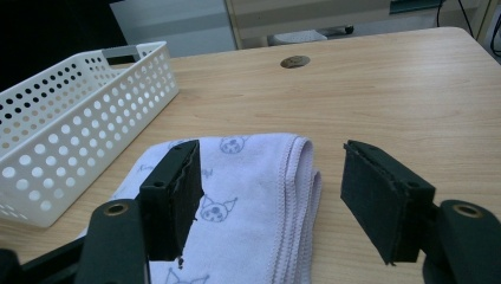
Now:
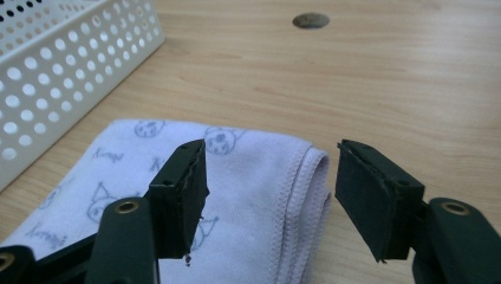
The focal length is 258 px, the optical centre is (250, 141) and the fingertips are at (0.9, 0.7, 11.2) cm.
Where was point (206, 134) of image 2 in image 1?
[222, 141]
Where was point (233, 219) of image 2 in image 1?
[249, 196]
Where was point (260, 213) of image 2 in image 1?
[267, 187]
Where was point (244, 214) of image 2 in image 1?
[256, 191]
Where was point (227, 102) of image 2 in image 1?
[234, 127]
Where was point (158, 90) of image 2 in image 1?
[178, 127]
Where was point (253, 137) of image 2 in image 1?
[256, 138]
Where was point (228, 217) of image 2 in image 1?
[245, 195]
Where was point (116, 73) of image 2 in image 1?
[144, 118]
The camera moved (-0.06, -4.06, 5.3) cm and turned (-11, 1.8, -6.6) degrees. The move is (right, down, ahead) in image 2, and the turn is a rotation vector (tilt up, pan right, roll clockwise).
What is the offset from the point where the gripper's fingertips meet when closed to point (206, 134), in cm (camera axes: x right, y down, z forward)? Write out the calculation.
Match in image 1: (222, 141)
Lens distortion: small
With the camera's turn undone = (222, 141) rotated by (11, -1.8, 6.6) degrees = (216, 87)
Shift in y = 87 - 134 = -47 px
Pixels from centre = 87 - 141 = -54 px
Depth = (focal length * move down - pixels from centre * move ahead) / shift = (258 * (-4.06) - (-54) * 5.3) / (-47) = (-1047.48 - (-286.2)) / (-47) = -761.28 / (-47) = 16.2 cm
Right of the camera = (x - centre x) * depth / focal length = (206 - 250) * 16.2 / 258 = -2.8 cm
Down from the camera = (y - centre y) * depth / focal length = (134 - 141) * 16.2 / 258 = -0.4 cm
Offset = (right, down, depth) - fingertips = (-2.8, -0.4, 16.2) - (0.9, 0.7, 11.2) = (-3.7, -1.1, 5.0) cm
Would the fingertips close on that exact spot? no
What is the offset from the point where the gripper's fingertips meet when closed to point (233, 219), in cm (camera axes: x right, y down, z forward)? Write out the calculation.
Match in image 1: (249, 196)
Lens distortion: small
With the camera's turn undone = (249, 196) rotated by (11, -1.8, 6.6) degrees = (238, 145)
Shift in y = 145 - 219 = -74 px
Pixels from centre = 145 - 141 = 4 px
Depth = (focal length * move down - pixels from centre * move ahead) / shift = (258 * (-4.06) - 4 * 5.3) / (-74) = (-1047.48 - 21.2) / (-74) = -1068.68 / (-74) = 14.4 cm
Right of the camera = (x - centre x) * depth / focal length = (233 - 250) * 14.4 / 258 = -0.9 cm
Down from the camera = (y - centre y) * depth / focal length = (219 - 141) * 14.4 / 258 = 4.4 cm
Offset = (right, down, depth) - fingertips = (-0.9, 4.4, 14.4) - (0.9, 0.7, 11.2) = (-1.8, 3.7, 3.2) cm
Would the fingertips close on that exact spot? no
